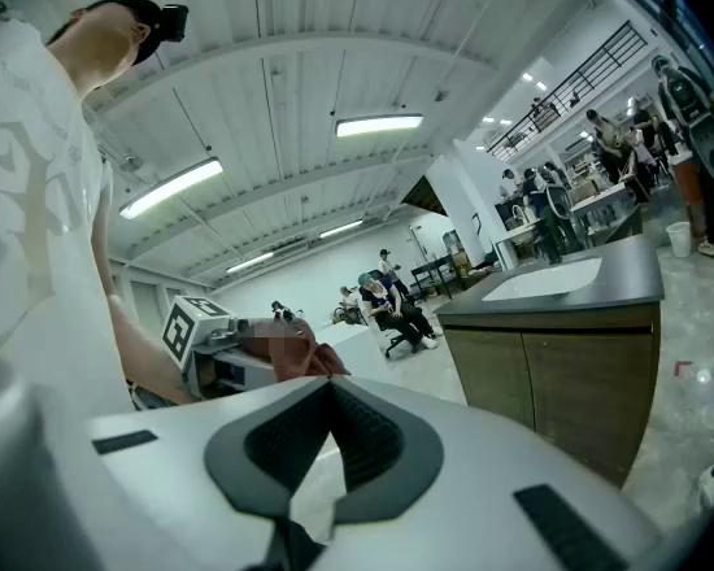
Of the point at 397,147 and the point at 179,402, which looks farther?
the point at 397,147

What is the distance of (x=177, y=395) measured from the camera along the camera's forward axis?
0.540 ft

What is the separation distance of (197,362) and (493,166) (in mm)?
4974

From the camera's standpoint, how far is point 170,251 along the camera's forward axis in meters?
2.645

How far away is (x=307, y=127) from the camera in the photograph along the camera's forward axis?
195.5cm

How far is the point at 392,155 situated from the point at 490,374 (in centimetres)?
369.1

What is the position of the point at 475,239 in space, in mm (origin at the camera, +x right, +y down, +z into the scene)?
(2382, -905, 3637)

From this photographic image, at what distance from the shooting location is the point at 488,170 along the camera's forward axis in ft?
10.457

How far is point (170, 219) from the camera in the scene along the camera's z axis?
6.807ft

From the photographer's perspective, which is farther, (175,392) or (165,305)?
(165,305)

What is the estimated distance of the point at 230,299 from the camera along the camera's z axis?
4.493 meters

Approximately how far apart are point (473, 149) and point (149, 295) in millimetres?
6776

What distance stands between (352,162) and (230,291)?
4.228 meters

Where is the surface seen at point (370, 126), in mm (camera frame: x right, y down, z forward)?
(202, -1856, 1945)

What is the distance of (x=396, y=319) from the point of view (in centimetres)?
253.2

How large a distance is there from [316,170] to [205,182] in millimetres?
1667

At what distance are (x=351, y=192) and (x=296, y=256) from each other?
2083mm

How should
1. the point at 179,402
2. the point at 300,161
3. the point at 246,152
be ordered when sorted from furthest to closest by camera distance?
1. the point at 300,161
2. the point at 246,152
3. the point at 179,402

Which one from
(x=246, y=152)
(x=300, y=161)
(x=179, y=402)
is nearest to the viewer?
(x=179, y=402)

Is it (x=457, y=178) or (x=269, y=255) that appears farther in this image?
(x=269, y=255)

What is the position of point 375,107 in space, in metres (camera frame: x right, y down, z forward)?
(0.301, -2.282, 2.021)

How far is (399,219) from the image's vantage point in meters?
5.255

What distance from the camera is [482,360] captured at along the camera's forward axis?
69.8 centimetres
